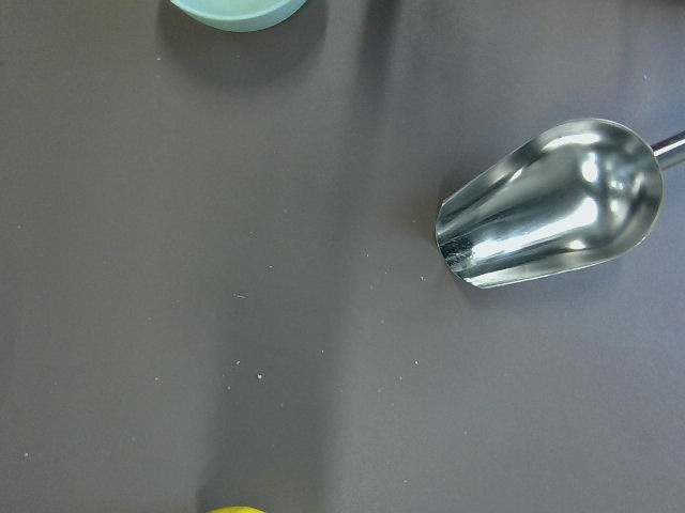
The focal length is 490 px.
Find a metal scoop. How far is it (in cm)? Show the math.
Position in the image: (572, 200)
Opposite edges: (436, 229), (660, 173)
Span in pixels = √((660 − 436)² + (229 − 173)²) = 231 px
True span ≈ 15.2 cm
Distance from the camera = focal length × true span ÷ span in pixels = 490 × 15.2 ÷ 231 = 32.2 cm
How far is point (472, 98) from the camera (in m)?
0.373
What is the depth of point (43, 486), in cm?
37.9
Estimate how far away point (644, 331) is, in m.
0.358
